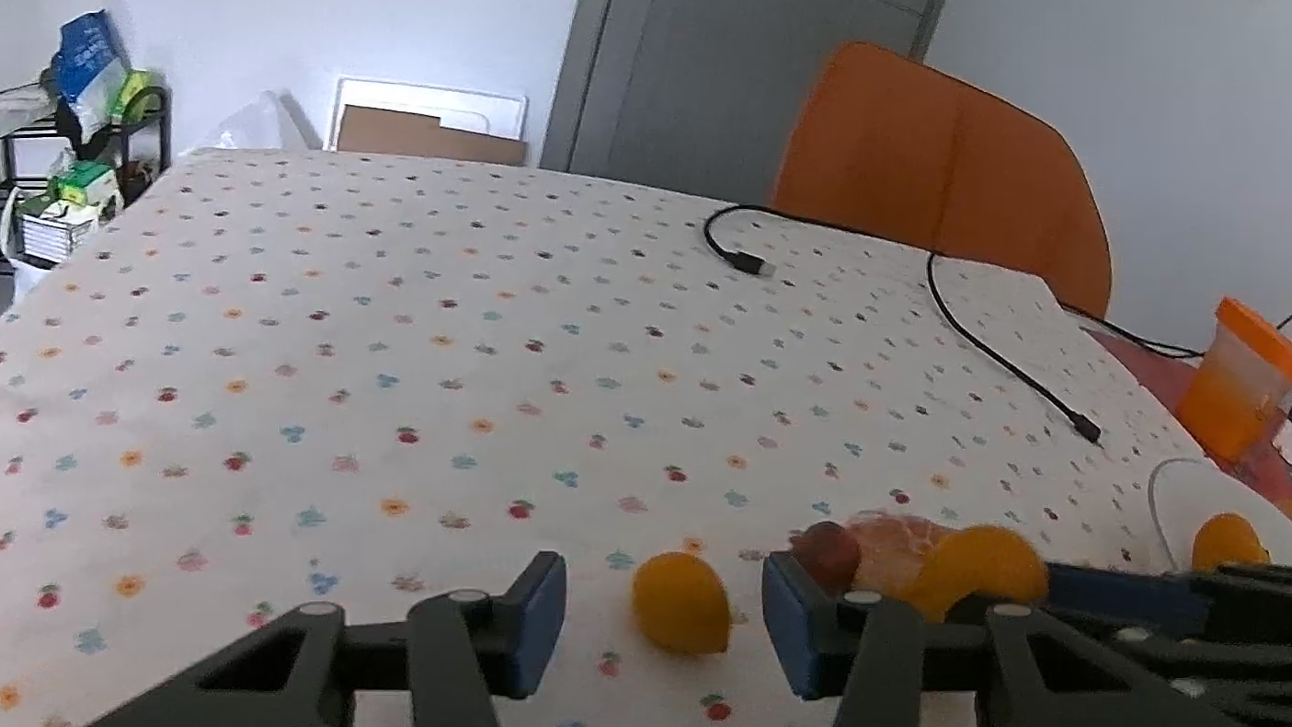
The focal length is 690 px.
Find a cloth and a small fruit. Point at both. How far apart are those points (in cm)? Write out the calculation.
Cloth: at (360, 382), depth ~ 22.7 cm
Small fruit: at (682, 610), depth ~ 16.8 cm
Gap in the image plane ~ 12.8 cm
Depth gap = 22.7 - 16.8 = 5.9 cm
Total distance = sqrt(gap in the image plane**2 + depth gap**2) = sqrt(12.8**2 + 5.9**2) = 14.1 cm
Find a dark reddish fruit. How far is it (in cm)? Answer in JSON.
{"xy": [825, 548], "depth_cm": 19.1}
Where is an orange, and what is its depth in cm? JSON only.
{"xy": [994, 560], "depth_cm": 16.1}
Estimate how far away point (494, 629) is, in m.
0.102
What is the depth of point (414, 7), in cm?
132.5
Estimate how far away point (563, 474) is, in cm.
22.0
